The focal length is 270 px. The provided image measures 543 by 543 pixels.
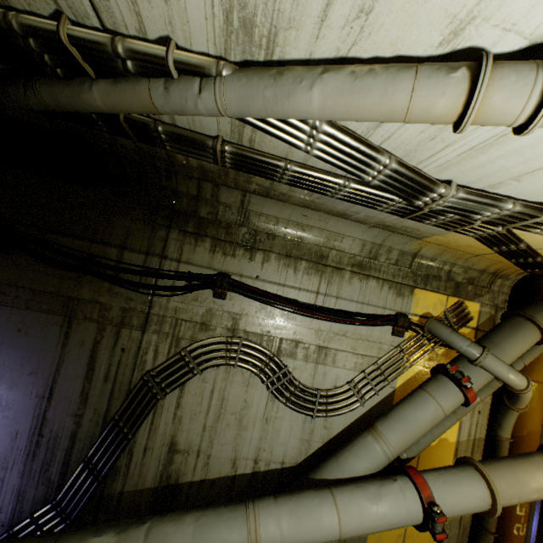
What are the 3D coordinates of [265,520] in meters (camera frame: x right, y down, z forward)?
(-0.07, 2.78, 3.03)

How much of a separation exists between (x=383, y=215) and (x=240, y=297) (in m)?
2.34

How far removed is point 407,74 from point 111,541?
4.64 meters

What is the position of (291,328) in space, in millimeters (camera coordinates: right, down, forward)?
(316, 906, 4297)

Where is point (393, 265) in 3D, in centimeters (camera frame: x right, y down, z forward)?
(206, -9, 460)

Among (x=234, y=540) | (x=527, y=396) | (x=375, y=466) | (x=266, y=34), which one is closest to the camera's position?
(x=266, y=34)

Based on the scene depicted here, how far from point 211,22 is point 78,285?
375 cm

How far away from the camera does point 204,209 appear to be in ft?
13.5

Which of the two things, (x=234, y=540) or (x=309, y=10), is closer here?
(x=309, y=10)

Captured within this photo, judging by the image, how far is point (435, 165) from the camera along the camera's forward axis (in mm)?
2178

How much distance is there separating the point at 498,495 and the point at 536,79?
452 cm

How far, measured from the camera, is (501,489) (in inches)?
135

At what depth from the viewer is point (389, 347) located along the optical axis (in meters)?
4.55

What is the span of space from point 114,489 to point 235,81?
5158 millimetres

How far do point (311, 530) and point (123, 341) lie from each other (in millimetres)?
3315

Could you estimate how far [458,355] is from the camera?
4.27 meters

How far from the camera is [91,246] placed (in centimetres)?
388

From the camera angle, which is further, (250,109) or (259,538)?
(259,538)

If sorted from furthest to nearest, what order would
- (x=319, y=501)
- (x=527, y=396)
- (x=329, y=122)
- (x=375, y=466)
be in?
(x=527, y=396)
(x=375, y=466)
(x=319, y=501)
(x=329, y=122)

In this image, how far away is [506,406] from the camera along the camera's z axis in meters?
4.46

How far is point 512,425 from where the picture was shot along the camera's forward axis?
454cm

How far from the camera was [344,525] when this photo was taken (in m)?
3.09

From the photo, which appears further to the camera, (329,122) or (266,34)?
(329,122)
